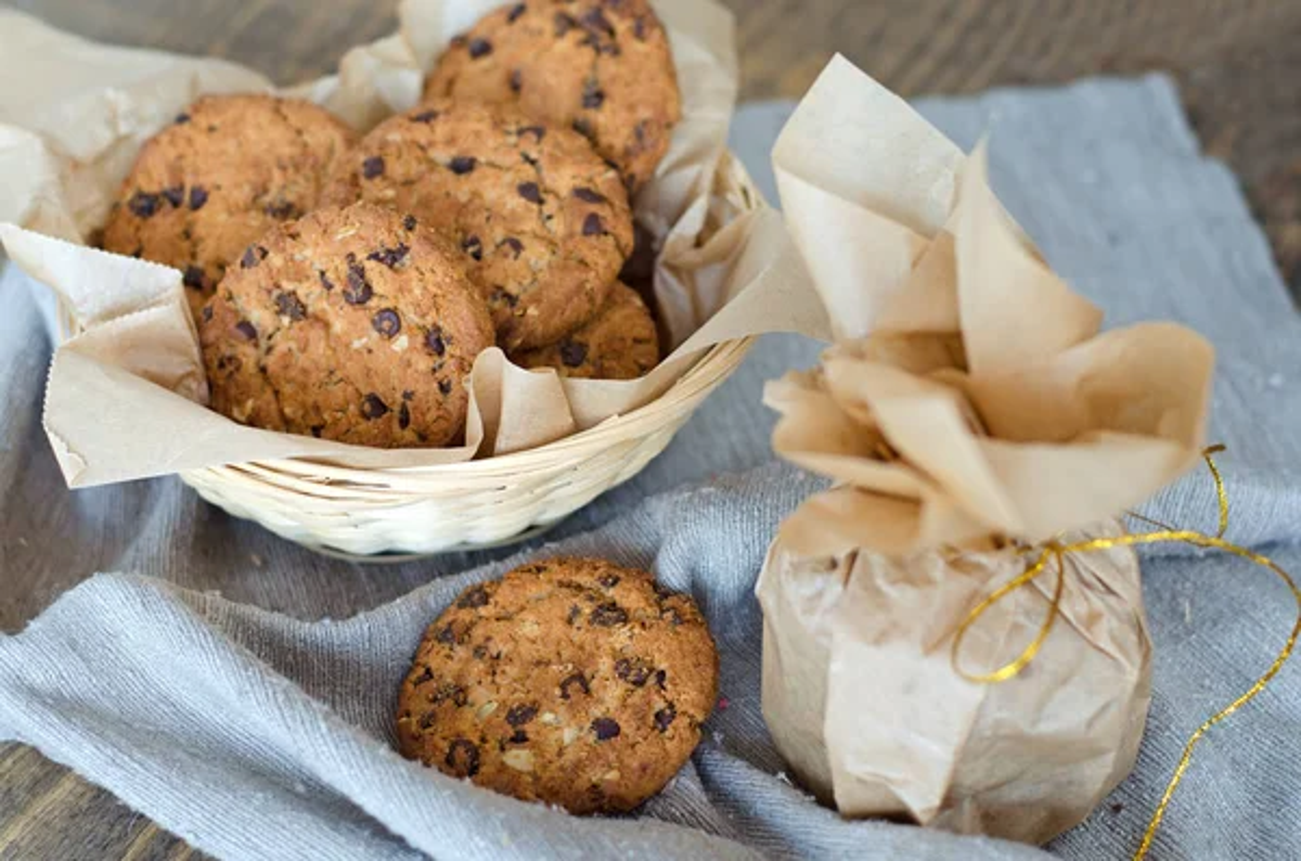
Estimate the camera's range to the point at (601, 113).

61.1cm

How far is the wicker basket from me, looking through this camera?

52.0cm

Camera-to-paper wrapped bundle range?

42.8cm

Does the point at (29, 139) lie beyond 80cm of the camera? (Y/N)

N

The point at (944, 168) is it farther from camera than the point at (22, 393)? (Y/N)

N

